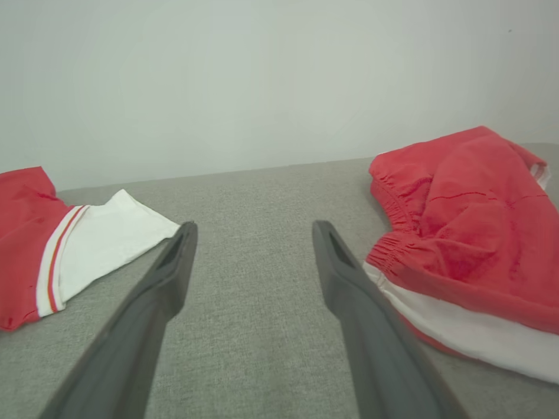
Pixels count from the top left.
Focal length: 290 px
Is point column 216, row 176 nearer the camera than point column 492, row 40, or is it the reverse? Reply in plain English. Point column 216, row 176 is closest.
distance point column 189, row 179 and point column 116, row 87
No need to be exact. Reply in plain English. roughly 24 cm
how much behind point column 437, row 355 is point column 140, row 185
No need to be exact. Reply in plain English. Just about 20 cm.
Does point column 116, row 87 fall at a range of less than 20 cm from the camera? no
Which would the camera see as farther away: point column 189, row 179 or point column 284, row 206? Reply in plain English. I think point column 189, row 179.
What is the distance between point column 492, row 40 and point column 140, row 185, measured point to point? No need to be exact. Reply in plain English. The distance is about 73 cm.
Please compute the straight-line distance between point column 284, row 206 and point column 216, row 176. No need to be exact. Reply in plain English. Close to 14 cm.
